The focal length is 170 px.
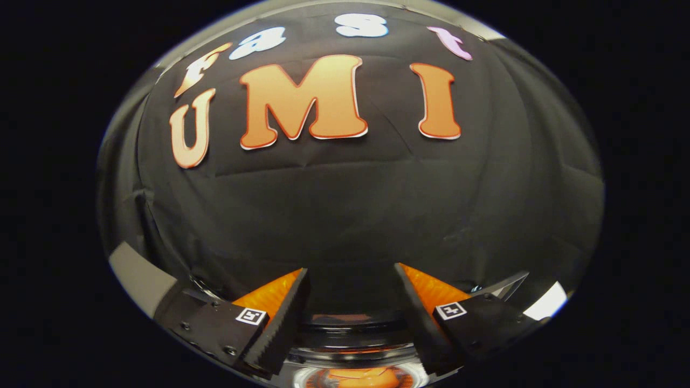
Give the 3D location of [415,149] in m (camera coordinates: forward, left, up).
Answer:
(0.459, -0.190, 0.156)

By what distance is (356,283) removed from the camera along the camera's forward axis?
0.618m

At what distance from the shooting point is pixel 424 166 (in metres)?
0.476

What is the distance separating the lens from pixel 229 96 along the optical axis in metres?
0.377

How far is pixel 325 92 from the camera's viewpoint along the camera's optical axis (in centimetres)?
39.8

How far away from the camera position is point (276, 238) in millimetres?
545

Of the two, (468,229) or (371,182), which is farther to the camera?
(468,229)

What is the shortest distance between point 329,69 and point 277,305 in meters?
0.582

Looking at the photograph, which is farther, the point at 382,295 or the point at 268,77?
the point at 382,295

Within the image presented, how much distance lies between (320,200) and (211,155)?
44.3cm

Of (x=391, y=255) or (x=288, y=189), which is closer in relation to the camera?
(x=288, y=189)

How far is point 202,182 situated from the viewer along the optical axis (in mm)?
474

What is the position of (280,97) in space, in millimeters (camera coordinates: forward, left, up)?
(396, 203, 333)

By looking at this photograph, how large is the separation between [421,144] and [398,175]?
12.9 cm

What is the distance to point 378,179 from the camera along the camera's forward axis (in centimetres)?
48.6

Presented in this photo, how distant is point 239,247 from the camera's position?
561 millimetres

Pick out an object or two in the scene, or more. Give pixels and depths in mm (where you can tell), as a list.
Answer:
- pale grey strip (137, 275)
- black cloth wall (350, 205): 509 mm
- bright pale strip (545, 303)

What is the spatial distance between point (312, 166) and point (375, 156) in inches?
6.99
